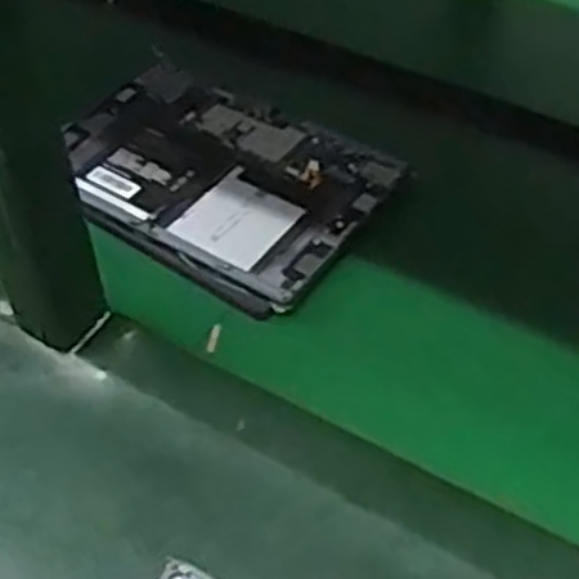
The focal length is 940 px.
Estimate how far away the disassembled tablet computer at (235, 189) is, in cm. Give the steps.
Opposite edges: (72, 121), (330, 268)
True size ≈ 22.1 cm
Size in the image = √((330 − 72)² + (268 − 121)²) = 297 px
Depth = focal length × true size / size in the image = 940 × 22.1 / 297 = 69.9 cm
